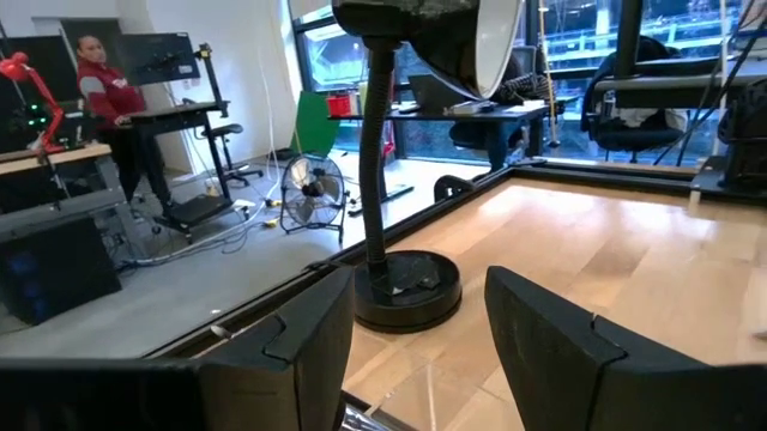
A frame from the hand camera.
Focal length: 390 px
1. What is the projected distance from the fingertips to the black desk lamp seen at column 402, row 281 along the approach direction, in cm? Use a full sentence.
Moving straight along its axis, the tool tip reaches the level of the black desk lamp seen at column 402, row 281 after 26.4 cm.
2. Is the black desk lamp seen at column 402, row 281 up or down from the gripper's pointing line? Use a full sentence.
For pointing at the black desk lamp seen at column 402, row 281, the required vertical shift in the tool frame is down.
